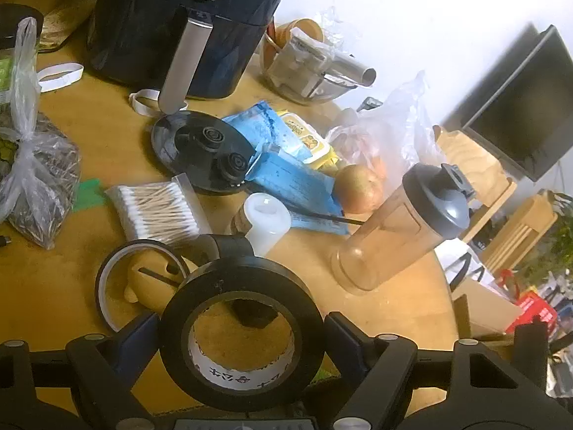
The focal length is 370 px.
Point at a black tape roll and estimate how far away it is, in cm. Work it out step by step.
Position in the image: (263, 280)
Edges: (159, 339), (322, 329)
Size in the image = √((322 - 159)² + (339 - 329)²) = 163 px
Real size ≈ 6.2 cm
Depth = focal length × real size / size in the image = 370 × 6.2 / 163 = 14.1 cm
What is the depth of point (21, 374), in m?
0.072
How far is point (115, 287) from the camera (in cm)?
27.5
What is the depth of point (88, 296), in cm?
26.7
